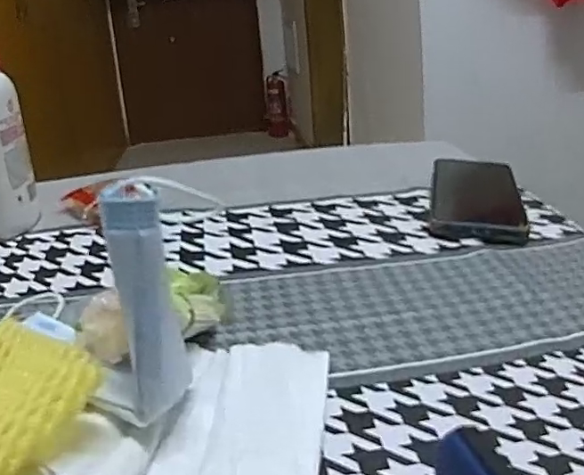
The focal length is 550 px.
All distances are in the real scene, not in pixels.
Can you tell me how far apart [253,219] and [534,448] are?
292 millimetres

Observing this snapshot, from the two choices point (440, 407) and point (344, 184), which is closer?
point (440, 407)

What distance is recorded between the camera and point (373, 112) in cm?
185.5

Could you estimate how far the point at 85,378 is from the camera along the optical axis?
0.591ft

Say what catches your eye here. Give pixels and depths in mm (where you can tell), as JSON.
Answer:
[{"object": "net", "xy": [4, 405]}, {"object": "phone", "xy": [480, 200], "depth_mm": 421}, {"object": "tissues", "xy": [235, 459], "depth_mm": 195}]

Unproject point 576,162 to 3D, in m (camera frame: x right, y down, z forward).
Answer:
(0.869, -0.233, 1.486)

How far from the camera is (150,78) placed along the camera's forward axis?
3.79 metres

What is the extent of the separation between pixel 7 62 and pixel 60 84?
2.172 ft

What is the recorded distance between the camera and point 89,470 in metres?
0.17

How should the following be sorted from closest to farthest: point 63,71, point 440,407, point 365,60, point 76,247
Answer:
point 440,407, point 76,247, point 365,60, point 63,71

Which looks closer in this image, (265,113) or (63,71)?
(63,71)

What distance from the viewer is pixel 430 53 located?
1321mm

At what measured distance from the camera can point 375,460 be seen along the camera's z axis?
20.2cm

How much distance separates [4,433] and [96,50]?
3465 millimetres

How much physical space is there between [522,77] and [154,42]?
2980mm

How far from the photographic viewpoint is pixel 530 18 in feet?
4.28

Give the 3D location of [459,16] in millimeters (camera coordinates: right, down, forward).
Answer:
(449, -569, 1290)

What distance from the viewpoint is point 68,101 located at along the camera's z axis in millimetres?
2500
